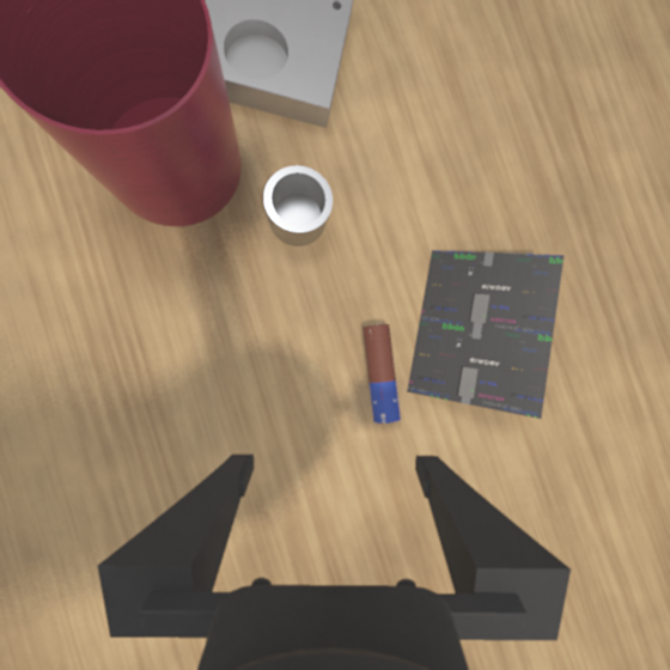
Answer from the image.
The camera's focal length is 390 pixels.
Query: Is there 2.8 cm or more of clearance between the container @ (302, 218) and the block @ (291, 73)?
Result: yes
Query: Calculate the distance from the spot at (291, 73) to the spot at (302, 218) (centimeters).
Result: 9.5
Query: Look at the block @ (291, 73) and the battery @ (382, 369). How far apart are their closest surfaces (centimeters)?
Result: 14.8
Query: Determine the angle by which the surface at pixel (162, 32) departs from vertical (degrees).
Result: 0
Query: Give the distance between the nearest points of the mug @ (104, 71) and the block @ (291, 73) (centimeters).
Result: 0.9
